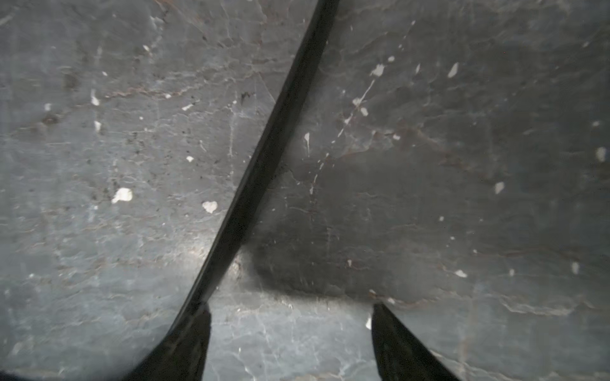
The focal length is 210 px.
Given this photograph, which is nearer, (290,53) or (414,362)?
(414,362)

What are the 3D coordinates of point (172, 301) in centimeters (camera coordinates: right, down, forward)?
(-7.2, 6.1, 12.7)

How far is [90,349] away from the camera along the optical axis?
133 millimetres

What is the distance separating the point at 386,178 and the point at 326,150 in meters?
0.035

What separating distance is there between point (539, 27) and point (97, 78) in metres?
0.227

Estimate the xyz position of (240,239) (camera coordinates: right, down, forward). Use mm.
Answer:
(-31, 26, 121)

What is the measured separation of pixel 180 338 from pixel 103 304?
0.097m

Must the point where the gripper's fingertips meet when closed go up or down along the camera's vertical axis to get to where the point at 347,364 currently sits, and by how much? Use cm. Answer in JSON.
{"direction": "down", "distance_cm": 4.5}

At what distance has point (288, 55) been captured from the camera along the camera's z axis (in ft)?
0.361

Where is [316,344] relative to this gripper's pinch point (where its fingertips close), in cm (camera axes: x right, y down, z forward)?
(1.2, 3.4, 3.1)

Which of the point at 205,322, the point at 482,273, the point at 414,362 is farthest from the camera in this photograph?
the point at 482,273

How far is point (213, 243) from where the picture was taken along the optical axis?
122 millimetres

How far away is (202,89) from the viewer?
114mm

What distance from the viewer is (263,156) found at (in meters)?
0.116

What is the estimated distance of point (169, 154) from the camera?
11.8 centimetres

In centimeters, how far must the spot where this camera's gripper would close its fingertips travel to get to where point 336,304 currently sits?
3.8

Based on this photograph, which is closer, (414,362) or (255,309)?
(414,362)

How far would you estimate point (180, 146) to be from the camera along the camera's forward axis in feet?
0.385

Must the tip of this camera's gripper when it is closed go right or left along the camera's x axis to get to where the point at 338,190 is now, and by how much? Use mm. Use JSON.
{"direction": "right", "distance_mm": 23}

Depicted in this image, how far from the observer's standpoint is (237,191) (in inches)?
4.67

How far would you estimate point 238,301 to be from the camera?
0.125 metres

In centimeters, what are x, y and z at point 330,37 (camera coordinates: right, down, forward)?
(1.8, -7.3, 10.8)

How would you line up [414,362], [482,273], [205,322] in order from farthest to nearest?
[482,273] → [205,322] → [414,362]

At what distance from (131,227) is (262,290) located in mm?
83

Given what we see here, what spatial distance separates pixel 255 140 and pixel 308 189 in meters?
0.038

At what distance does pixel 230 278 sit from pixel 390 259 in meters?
0.092
